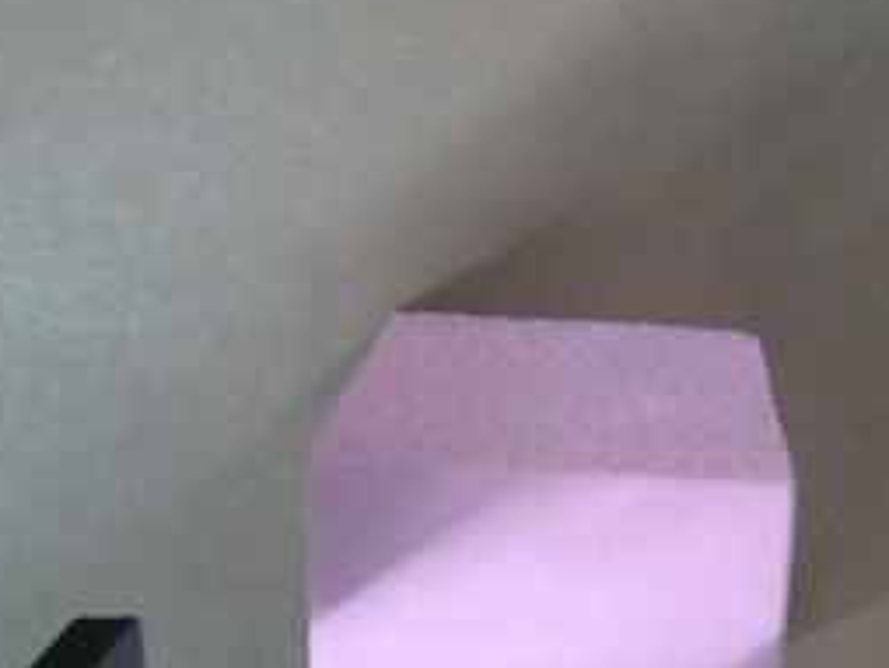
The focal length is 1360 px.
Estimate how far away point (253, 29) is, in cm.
21.0
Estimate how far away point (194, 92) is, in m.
0.21
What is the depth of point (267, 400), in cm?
22.3
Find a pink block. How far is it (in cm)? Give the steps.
Position in the image: (544, 662)
Edges: (313, 603), (785, 625)
Span in pixels = √((785 − 313)² + (625 − 603)²) = 473 px
True span ≈ 5.7 cm
Distance = focal length × true span ÷ span in pixels = 1360 × 5.7 ÷ 473 = 16.4 cm
